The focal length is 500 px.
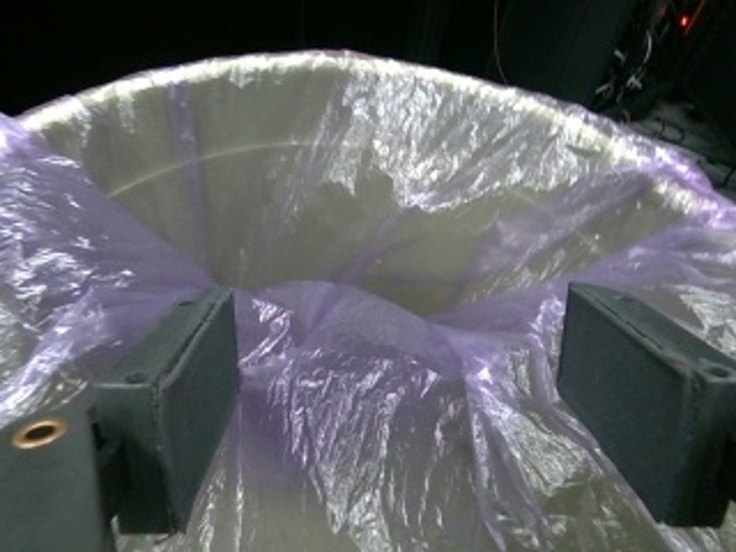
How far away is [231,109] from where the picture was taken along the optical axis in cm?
17.5

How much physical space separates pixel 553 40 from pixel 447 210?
1.548 metres

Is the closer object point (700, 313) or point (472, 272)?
point (700, 313)

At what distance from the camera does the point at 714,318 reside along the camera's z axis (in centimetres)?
11.8

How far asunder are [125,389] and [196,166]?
0.438ft

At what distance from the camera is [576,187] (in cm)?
15.7

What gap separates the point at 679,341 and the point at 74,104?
164 mm

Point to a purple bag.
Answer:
(353, 380)

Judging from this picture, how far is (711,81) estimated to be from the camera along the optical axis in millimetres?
1633

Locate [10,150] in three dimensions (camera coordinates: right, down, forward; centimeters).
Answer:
(-9.0, -3.2, 12.3)

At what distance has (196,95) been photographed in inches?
6.64

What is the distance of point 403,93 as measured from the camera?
17.3 cm

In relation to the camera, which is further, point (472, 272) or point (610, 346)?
point (472, 272)

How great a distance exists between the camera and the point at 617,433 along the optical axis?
8.4 centimetres

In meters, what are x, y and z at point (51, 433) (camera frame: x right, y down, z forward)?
(-0.040, 0.020, 0.061)

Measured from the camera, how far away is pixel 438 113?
0.170 meters

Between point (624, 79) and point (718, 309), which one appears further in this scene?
point (624, 79)

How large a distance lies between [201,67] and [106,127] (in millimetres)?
38
